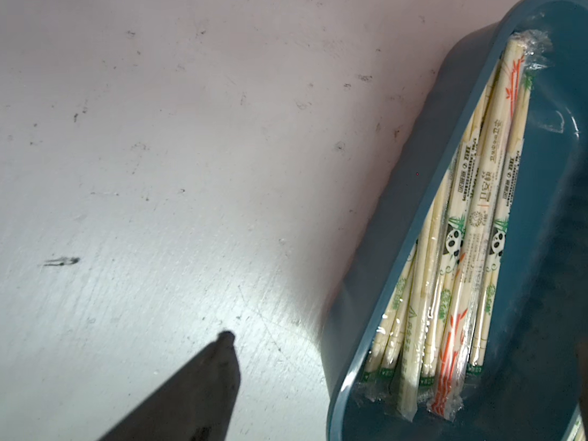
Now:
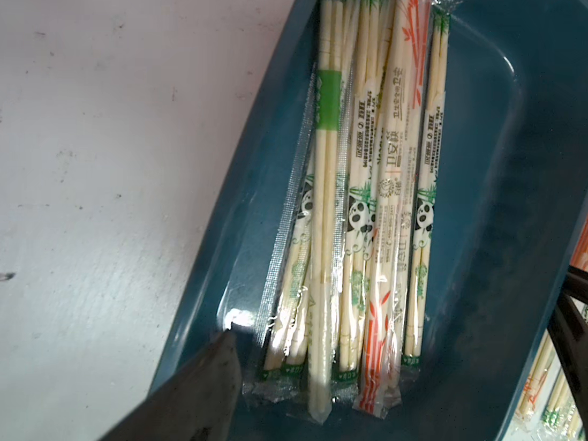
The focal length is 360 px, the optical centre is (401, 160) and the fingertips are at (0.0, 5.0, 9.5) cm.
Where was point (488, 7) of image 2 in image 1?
[565, 73]
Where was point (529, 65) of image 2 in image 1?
out of view
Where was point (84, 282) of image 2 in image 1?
[144, 272]
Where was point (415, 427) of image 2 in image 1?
[480, 429]
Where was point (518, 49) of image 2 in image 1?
[582, 107]
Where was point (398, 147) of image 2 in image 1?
[489, 185]
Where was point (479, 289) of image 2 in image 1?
[533, 308]
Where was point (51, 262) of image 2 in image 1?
[113, 250]
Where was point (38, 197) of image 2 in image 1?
[112, 188]
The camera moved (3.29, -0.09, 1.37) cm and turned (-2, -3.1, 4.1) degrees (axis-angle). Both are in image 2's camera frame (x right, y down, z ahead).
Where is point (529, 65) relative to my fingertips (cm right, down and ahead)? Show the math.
In image 1: out of view, so can't triangulate
Estimated depth ≈ 22.1 cm
Right of the camera ≈ 7.9 cm
Down from the camera ≈ -5.4 cm
Offset = (right, down, depth) − fingertips = (7.9, -5.4, 22.1) − (0.0, 5.0, 9.5) = (7.9, -10.4, 12.6) cm
Between the fingers? no
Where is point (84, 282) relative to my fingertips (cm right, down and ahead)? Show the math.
In image 1: (144, 272)
Lens distortion: small
With the camera's turn undone = (144, 272) rotated by (2, 3.1, -4.1) degrees = (183, 271)
Shift in x = 183 − 84 = 99 px
Pixels from centre = 183 − 401 = -218 px
Depth = (focal length × move right − pixels from centre × move ahead) / shift = (360 × 3.29 − (-218) × 1.37) / 99 = (1184.4 − (-298.66)) / 99 = 1483.06 / 99 = 15.0 cm
Right of the camera ≈ -13.3 cm
Down from the camera ≈ 4.8 cm
Offset = (right, down, depth) − fingertips = (-13.3, 4.8, 15.0) − (0.0, 5.0, 9.5) = (-13.3, -0.2, 5.5) cm
Between the fingers? no
